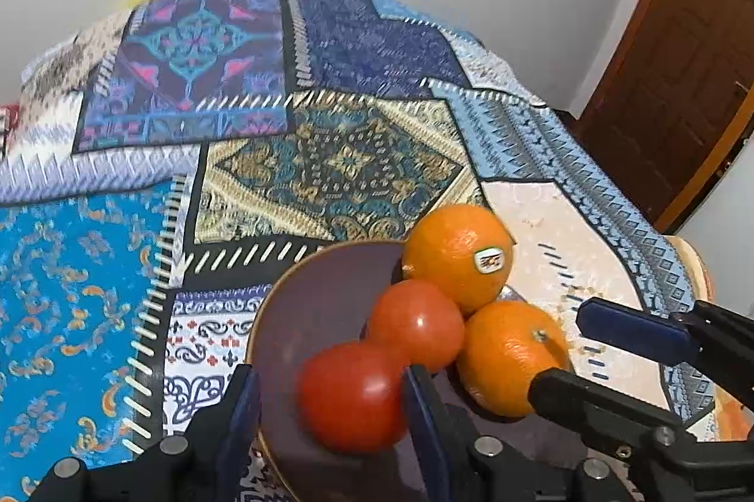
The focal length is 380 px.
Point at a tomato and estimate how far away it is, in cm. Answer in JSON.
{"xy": [415, 318], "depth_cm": 16.6}
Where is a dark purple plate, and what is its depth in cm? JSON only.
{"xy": [370, 500], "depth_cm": 13.2}
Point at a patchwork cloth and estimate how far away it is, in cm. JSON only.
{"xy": [81, 279], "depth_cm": 19.6}
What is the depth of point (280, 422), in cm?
14.3
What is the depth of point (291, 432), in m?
0.143
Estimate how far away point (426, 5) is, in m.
1.119
